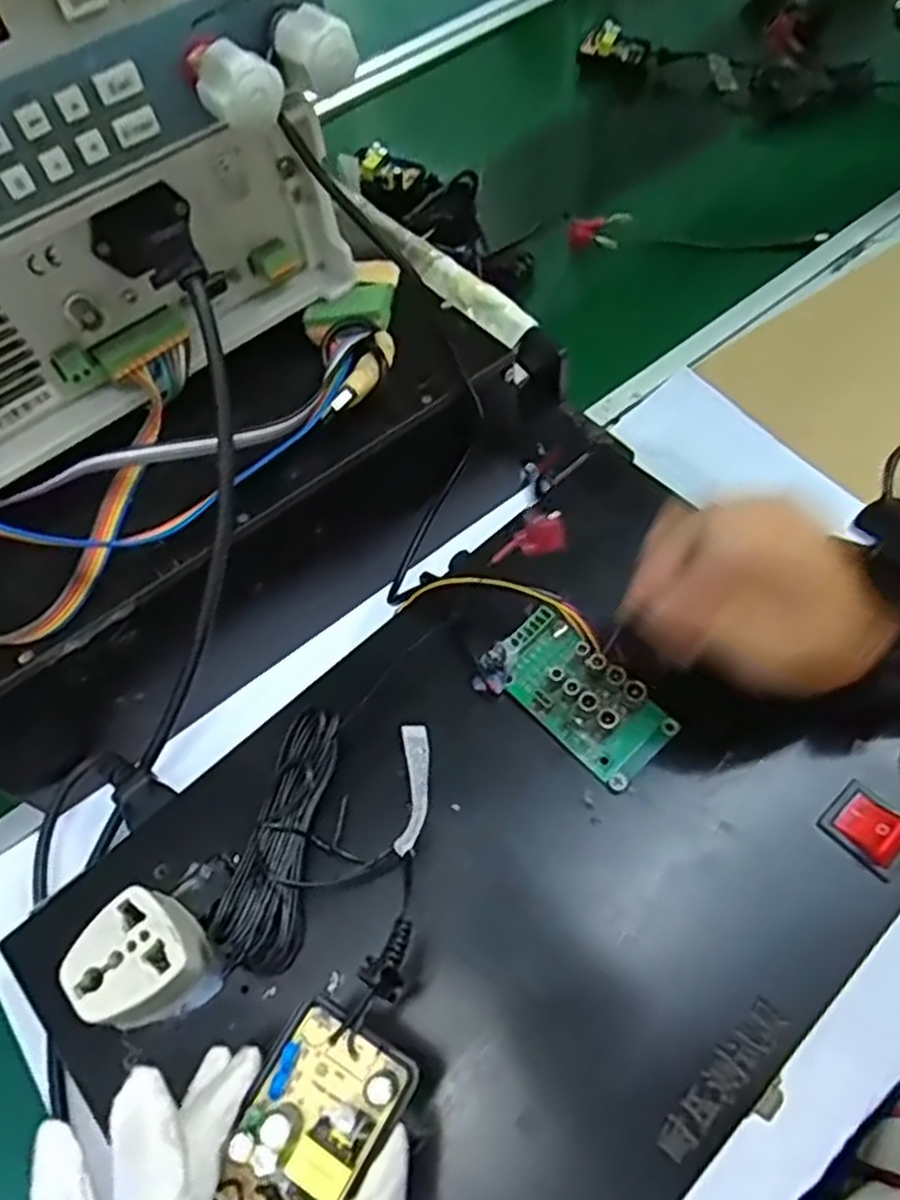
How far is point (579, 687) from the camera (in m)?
0.316
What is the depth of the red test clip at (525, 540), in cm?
29.6
